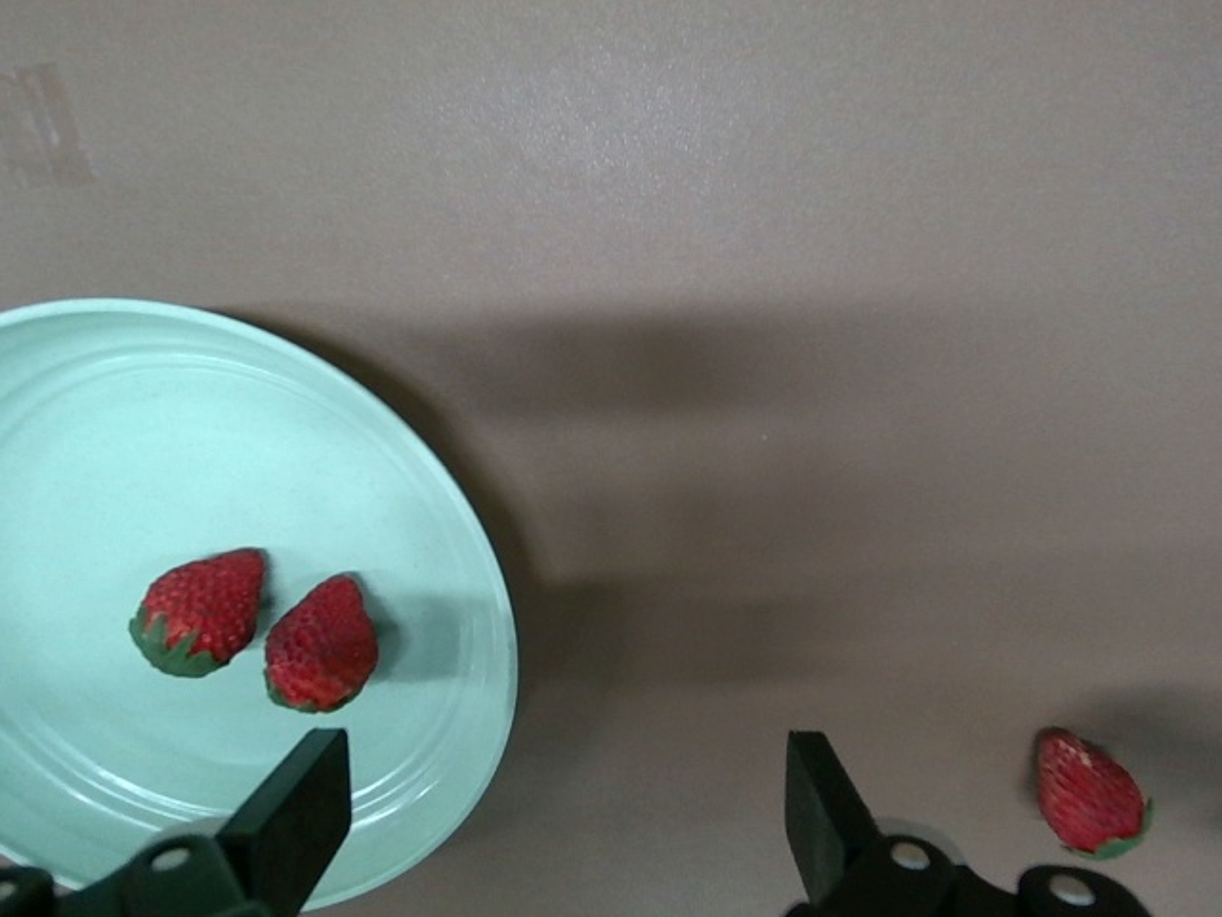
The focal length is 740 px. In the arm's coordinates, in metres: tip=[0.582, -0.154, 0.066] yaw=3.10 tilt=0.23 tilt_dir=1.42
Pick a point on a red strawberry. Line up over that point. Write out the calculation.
Red strawberry: at (193, 621)
Going straight down, the gripper lands at: (589, 592)
Gap right in the image ≈ -0.113 m
Gap up in the image ≈ 0.003 m
Image right, in the arm's axes = (cos(yaw), sin(yaw)) = (cos(3.10), sin(3.10)) = (-0.999, 0.042)
Image up, in the arm's axes = (-sin(yaw), cos(yaw)) = (-0.042, -0.999)
Move = gap right × image right + gap up × image up = -0.113 × (-0.999, 0.042) + 0.003 × (-0.042, -0.999) = (0.113, -0.008) m
New position = tip + move = (0.582, -0.154) + (0.113, -0.008) = (0.695, -0.162) m
Distance to move = √(0.113² + (-0.008)²) = 0.113 m
Lined up before moving (within 0.02 m)? 0.113 ≥ 0.02, so no
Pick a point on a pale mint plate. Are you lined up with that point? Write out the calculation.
Pale mint plate: at (172, 434)
Going straight down, the gripper lands at: (589, 592)
Gap right in the image ≈ -0.120 m
Gap up in the image ≈ 0.055 m
Image right, in the arm's axes = (cos(yaw), sin(yaw)) = (cos(3.10), sin(3.10)) = (-0.999, 0.042)
Image up, in the arm's axes = (-sin(yaw), cos(yaw)) = (-0.042, -0.999)
Move = gap right × image right + gap up × image up = -0.120 × (-0.999, 0.042) + 0.055 × (-0.042, -0.999) = (0.118, -0.060) m
New position = tip + move = (0.582, -0.154) + (0.118, -0.060) = (0.700, -0.214) m
Distance to move = √(0.118² + (-0.060)²) = 0.132 m
Lined up (within 0.02 m)? 0.132 ≥ 0.02, so no
